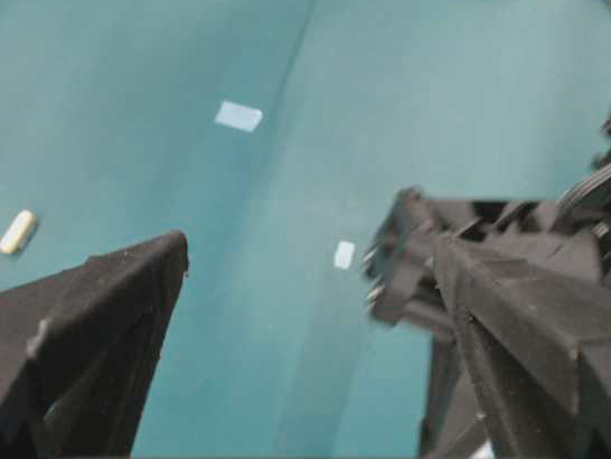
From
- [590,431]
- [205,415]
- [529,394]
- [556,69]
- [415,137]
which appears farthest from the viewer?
[556,69]

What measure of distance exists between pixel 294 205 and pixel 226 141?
2.35 inches

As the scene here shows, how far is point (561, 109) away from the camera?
1.850 feet

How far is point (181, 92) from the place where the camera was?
468 millimetres

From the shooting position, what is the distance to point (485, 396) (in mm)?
125

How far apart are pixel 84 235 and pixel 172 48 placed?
0.14 metres

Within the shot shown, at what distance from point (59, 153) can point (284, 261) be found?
0.480 ft

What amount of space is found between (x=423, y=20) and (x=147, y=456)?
1.225 feet

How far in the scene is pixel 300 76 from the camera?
501mm

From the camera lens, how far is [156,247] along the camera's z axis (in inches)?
5.47

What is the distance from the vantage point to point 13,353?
0.09 metres

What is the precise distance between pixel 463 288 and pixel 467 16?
486mm

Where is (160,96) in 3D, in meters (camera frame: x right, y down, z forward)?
(-0.092, -0.084, 0.463)

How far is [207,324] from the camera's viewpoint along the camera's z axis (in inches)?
16.22

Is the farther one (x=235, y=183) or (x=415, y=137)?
(x=415, y=137)

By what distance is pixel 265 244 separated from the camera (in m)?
0.44

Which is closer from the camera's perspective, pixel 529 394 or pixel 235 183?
pixel 529 394

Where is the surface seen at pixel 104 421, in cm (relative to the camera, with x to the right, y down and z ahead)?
(-3.3, 3.2, 12.1)

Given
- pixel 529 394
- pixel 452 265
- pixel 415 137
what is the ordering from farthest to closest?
pixel 415 137, pixel 452 265, pixel 529 394

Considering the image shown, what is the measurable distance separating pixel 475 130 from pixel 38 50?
0.987 feet

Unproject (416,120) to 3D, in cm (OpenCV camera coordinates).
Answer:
(7.9, -7.8, 51.6)

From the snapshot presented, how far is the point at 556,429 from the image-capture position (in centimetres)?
11.6

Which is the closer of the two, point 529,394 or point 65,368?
point 65,368
